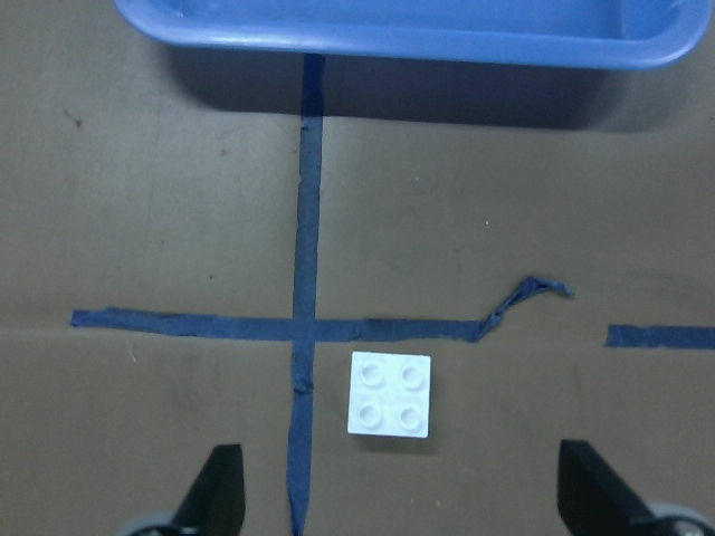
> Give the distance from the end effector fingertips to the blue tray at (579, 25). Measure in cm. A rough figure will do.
22cm
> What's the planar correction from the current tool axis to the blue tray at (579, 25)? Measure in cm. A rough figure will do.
10cm right; 17cm up
